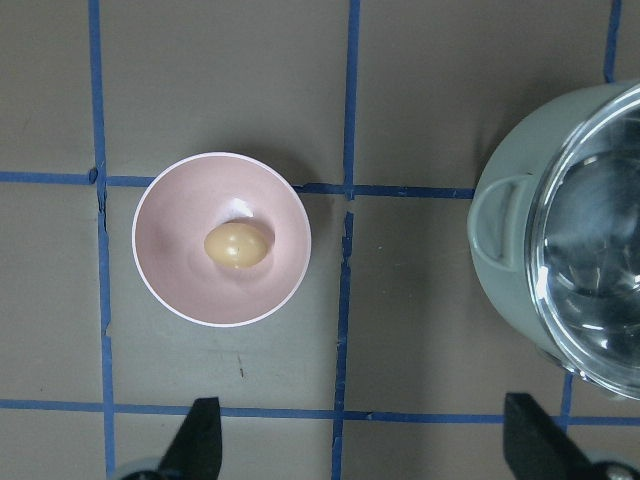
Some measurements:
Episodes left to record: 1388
<question>How wide is the tan egg at column 239, row 245 from the gripper's point of view? Round it.</question>
<answer>4 cm</answer>
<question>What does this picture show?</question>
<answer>It shows a pink bowl holding a tan egg-shaped object, next to a pale green pot with a clear lid, on a surface marked with blue lines.</answer>
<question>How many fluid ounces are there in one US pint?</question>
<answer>One US pint contains 16 US fluid ounces.</answer>
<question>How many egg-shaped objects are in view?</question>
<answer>Just one</answer>
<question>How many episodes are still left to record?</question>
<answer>1388 episodes</answer>
<question>i need the depth for the pink bowl at column 174, row 265
Round it.</question>
<answer>43 cm</answer>
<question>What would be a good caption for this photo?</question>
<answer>A pink bowl and a lidded pot rest on a blue-lined grid.</answer>
